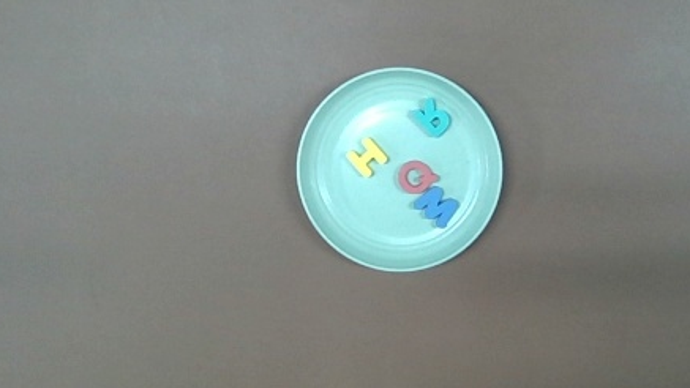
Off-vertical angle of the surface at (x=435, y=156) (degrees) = 89 degrees
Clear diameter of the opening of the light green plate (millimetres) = 187 millimeters
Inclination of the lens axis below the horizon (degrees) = 79 degrees
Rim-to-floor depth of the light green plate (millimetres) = 20 millimeters
